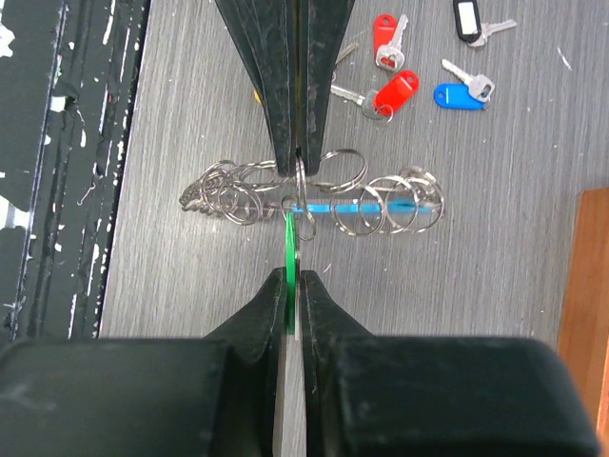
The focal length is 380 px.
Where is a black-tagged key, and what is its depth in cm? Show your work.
Location: (472, 24)
Opposite edges: (455, 22), (479, 19)
Apparent span = sqrt((479 - 455)^2 + (22 - 19)^2) = 24 px
Real span: about 2.1 cm
Distance = focal length * real span / apparent span = 380 * 2.1 / 24 = 33.2 cm
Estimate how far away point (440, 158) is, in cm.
33.0
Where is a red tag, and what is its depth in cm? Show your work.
Location: (392, 97)
Opposite edges: (388, 84), (405, 101)
Apparent span = sqrt((405 - 388)^2 + (101 - 84)^2) = 24 px
Real span: about 2.1 cm
Distance = focal length * real span / apparent span = 380 * 2.1 / 24 = 33.2 cm
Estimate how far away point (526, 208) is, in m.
0.338
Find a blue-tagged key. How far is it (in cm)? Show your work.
Location: (451, 95)
Opposite edges: (458, 109), (460, 84)
Apparent span = sqrt((460 - 458)^2 + (109 - 84)^2) = 25 px
Real span: about 2.2 cm
Distance = focal length * real span / apparent span = 380 * 2.2 / 25 = 33.4 cm
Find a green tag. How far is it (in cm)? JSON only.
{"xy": [290, 232], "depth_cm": 13.0}
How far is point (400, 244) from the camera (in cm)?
32.4
